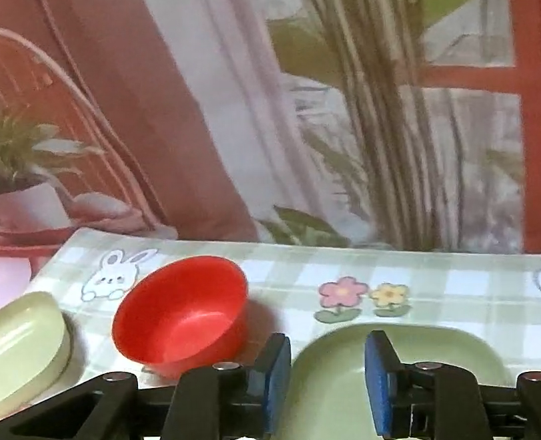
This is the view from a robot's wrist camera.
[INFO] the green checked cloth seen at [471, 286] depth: 0.39 meters
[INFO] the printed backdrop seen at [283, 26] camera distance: 0.38 meters
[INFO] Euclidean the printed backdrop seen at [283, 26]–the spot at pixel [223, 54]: 0.06 meters
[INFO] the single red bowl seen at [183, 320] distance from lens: 0.44 meters
